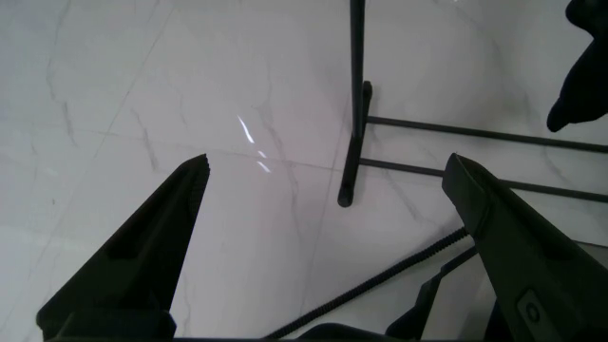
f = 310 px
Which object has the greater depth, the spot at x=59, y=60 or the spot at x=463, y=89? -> The spot at x=59, y=60.
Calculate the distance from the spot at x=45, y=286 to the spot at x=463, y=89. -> About 1357 mm.
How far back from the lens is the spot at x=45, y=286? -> About 874 mm.
